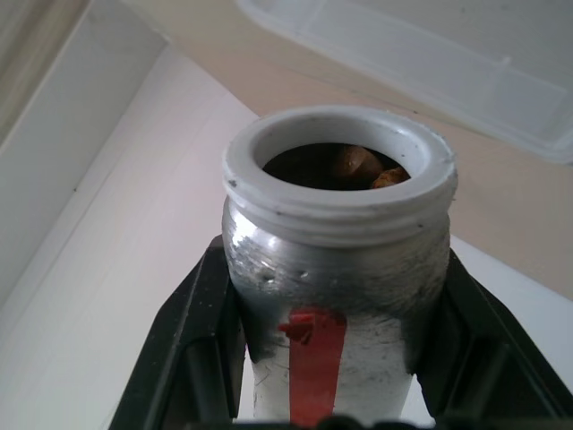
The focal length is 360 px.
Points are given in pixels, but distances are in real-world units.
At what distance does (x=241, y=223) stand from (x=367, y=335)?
0.031 metres

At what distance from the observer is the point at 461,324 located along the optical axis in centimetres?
6.4

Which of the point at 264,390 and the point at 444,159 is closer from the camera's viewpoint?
the point at 444,159

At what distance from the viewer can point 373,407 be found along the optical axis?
77 millimetres

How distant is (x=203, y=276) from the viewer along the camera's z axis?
0.071 metres

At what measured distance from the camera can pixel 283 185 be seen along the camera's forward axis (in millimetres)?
56

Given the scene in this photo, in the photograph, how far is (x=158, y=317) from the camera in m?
0.064

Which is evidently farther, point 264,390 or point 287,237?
point 264,390

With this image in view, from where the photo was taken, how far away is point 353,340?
2.51 inches

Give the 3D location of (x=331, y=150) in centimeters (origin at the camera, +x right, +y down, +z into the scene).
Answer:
(0.9, -1.3, 7.1)

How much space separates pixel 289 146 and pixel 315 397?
5.3cm

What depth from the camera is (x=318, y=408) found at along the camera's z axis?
0.077 metres

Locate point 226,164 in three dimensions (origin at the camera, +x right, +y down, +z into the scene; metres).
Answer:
(-0.011, -0.009, 0.061)

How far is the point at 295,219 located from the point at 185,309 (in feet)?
0.093

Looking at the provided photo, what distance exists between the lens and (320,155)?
7.2 cm

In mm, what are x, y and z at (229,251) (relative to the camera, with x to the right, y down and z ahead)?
(-11, 7, 65)

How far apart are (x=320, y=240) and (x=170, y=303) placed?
33 mm

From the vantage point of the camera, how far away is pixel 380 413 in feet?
0.264

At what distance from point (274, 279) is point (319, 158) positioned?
2.7 centimetres

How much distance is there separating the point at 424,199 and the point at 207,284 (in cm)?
4.3
